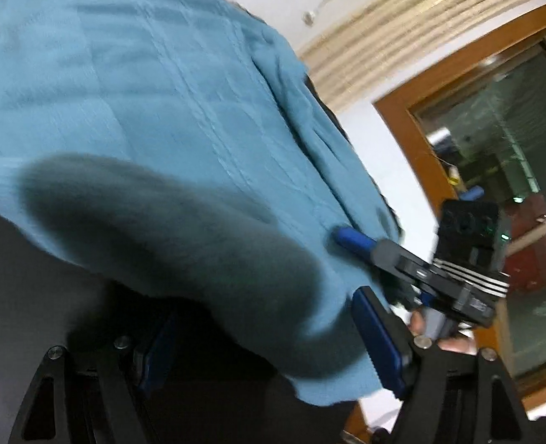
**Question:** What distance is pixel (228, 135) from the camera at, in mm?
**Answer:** 172mm

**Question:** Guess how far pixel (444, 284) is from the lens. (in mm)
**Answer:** 129mm

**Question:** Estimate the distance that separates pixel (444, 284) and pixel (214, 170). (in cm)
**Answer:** 15.7cm

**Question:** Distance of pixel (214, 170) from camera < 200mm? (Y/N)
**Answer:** Y

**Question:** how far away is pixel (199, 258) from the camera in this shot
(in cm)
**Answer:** 9.5cm

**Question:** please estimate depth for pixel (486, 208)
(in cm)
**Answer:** 17.8cm

